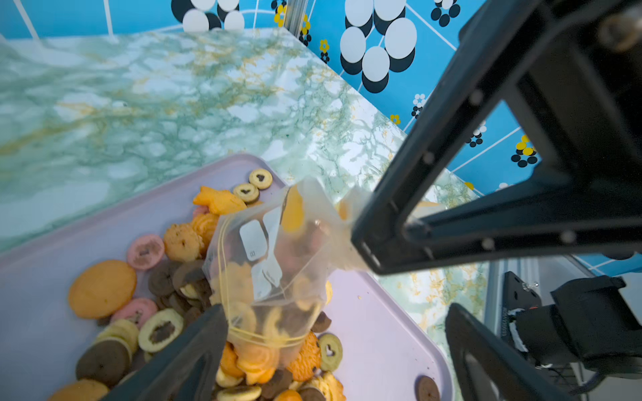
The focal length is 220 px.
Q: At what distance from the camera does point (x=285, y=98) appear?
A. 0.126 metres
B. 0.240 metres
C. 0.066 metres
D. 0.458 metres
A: D. 0.458 metres
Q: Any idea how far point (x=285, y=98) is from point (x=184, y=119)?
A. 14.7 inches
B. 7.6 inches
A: B. 7.6 inches
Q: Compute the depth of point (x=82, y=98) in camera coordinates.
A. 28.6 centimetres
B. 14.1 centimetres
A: A. 28.6 centimetres
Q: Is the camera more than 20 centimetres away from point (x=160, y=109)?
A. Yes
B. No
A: A. Yes
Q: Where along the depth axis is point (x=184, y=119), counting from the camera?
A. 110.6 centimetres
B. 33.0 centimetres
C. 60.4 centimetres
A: B. 33.0 centimetres
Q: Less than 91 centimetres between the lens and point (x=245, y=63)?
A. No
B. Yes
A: B. Yes
